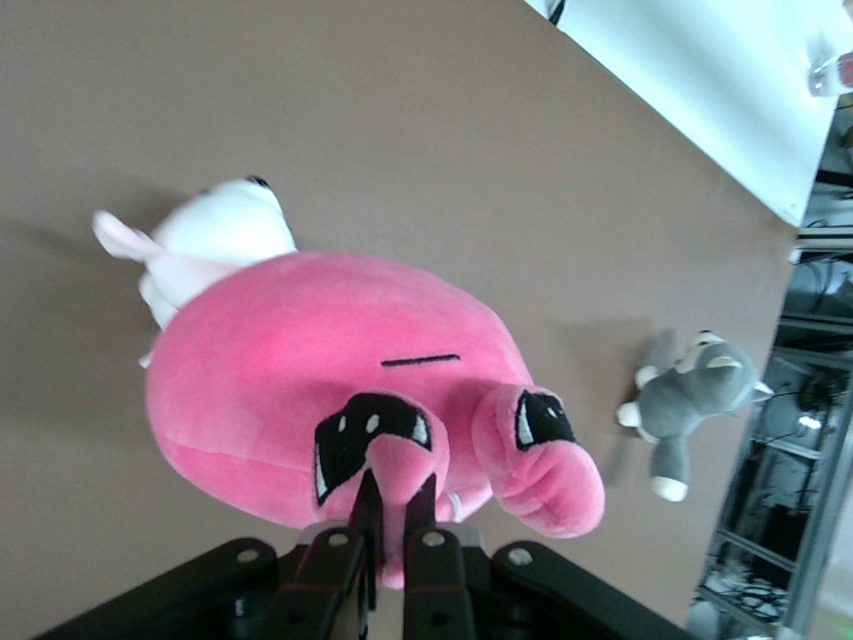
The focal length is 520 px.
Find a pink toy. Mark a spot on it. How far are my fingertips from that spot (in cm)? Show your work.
Where the fingertips would meet: pixel (398, 521), depth ≈ 16.4 cm
Pink toy: pixel (317, 367), depth ≈ 19.4 cm
Ahead = object depth - fingertip depth = 19.4 - 16.4 = 3.0 cm
Right of the fingertips ≈ -3.2 cm
Down from the fingertips ≈ -4.7 cm
Straight-line distance = √(ahead² + right² + down²) = √(3.0² + (-3.2)² + (-4.7)²) = 6.4 cm
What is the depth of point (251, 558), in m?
0.11
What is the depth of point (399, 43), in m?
0.57
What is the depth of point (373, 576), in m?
0.13
